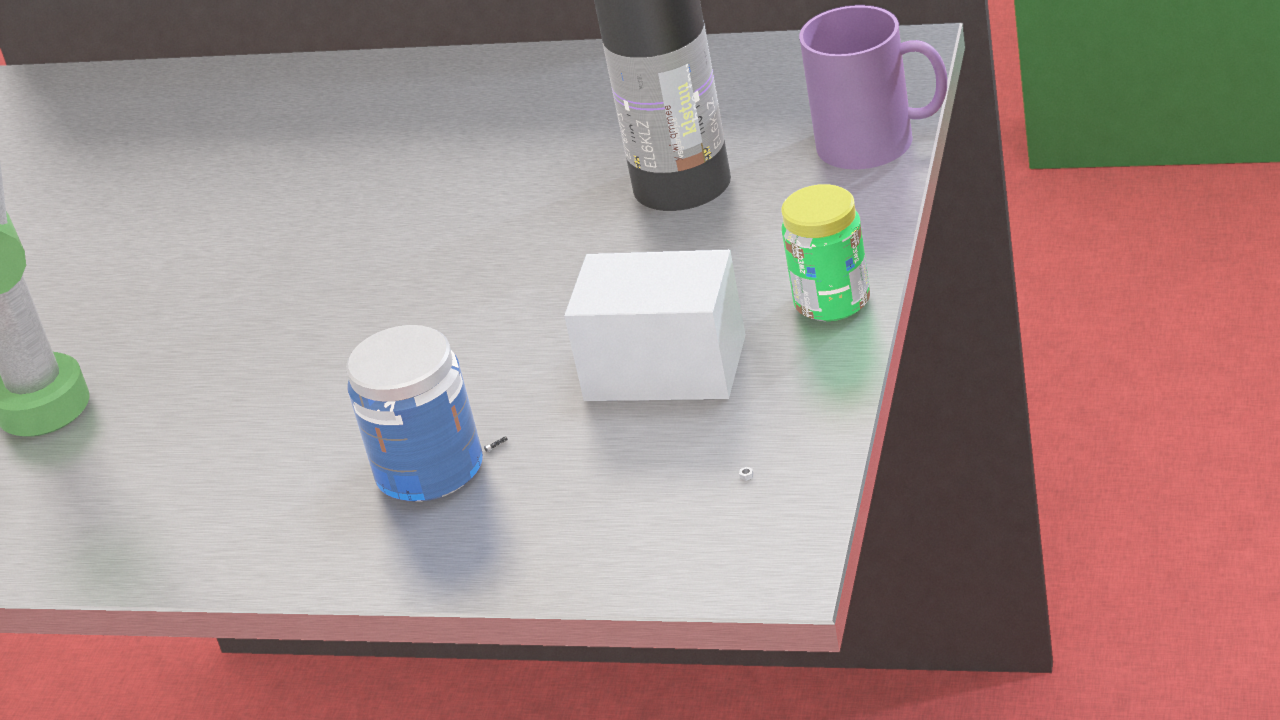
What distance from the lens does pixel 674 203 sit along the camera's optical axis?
2181mm

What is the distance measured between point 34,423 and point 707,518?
23.40 inches

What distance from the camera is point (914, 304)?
8.818ft

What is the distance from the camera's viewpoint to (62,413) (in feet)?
6.79

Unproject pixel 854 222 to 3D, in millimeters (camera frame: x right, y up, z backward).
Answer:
(170, 109, -1978)

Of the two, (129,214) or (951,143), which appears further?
(951,143)

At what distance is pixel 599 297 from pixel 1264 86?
6.570ft

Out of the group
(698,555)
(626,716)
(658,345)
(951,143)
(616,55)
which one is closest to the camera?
(698,555)

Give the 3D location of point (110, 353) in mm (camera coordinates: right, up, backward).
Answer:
(-456, 6, -2156)

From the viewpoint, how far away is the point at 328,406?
6.689 ft

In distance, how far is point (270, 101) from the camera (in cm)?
246.8

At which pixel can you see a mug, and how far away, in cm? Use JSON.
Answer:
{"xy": [862, 86], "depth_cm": 213.9}

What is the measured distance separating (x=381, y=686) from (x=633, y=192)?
1.14 meters

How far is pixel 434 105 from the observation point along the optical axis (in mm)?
2407

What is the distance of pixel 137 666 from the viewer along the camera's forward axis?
327.1 centimetres

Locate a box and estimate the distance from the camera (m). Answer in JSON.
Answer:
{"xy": [656, 326], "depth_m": 1.924}

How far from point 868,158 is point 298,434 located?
21.85 inches

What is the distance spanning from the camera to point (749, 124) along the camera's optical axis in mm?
2280
